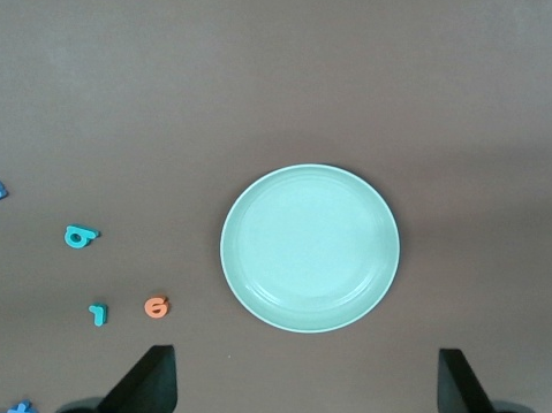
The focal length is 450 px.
Prompt: what sideways move puts the gripper in line with the blue plate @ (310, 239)?
(a) 0.8 in to the right
(b) 0.8 in to the left
Response: b

Prompt: Say the depth of the blue plate.
(a) 20.3 in
(b) 5.0 in
(c) 10.1 in
Response: a

